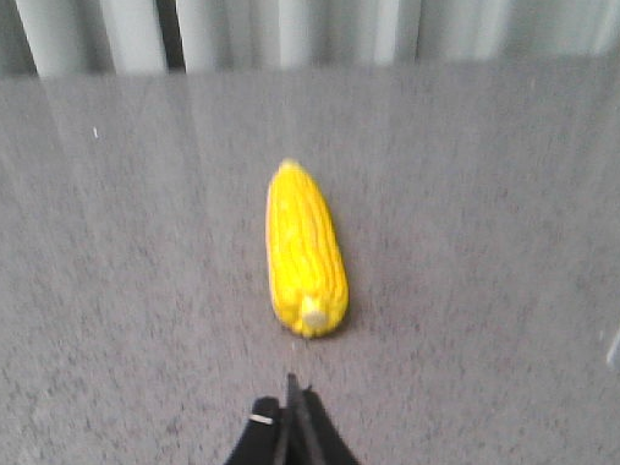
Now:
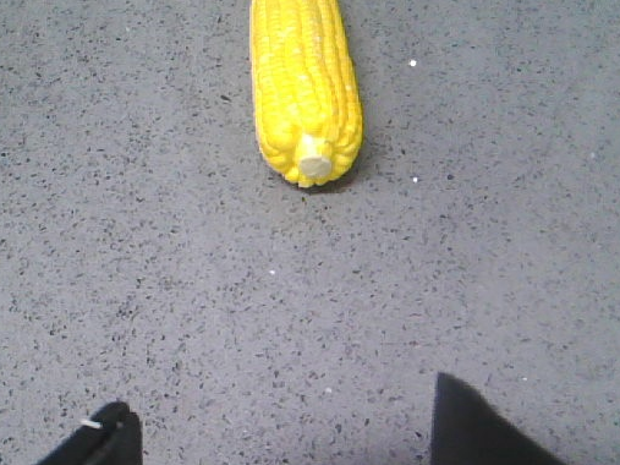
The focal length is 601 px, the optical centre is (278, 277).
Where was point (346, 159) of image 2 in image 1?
[337, 314]
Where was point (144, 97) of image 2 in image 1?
[187, 276]
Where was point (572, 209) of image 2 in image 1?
[511, 349]
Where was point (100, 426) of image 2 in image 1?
on the gripper
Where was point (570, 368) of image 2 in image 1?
out of view
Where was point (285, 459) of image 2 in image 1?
out of view
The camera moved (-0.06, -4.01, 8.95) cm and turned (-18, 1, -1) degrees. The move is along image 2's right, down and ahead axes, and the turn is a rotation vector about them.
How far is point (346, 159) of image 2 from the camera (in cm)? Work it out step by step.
In image 1: (337, 314)
Lens distortion: small
Corrected for the turn = (337, 314) rotated by (18, -1, 1) degrees = (329, 123)
Parallax in y = 123 - 159 = -36 px
Pixels from centre = 123 - 277 = -154 px
Depth = (focal length * move down - pixels from centre * move ahead) / parallax = (601 * (-4.01) - (-154) * 8.95) / (-36) = (-2410.01 - (-1378.3)) / (-36) = -1031.71 / (-36) = 28.7 cm
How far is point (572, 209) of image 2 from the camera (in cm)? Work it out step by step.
In image 1: (511, 349)
Lens distortion: small
Corrected for the turn = (511, 349) rotated by (18, -1, 1) degrees = (502, 163)
Parallax in x = 502 - 572 = -70 px
Pixels from centre = 502 - 278 = 224 px
Depth = (focal length * move right - pixels from centre * move ahead) / parallax = (601 * (-0.06) - 224 * 8.95) / (-70) = (-36.06 - 2004.8) / (-70) = -2040.86 / (-70) = 29.2 cm
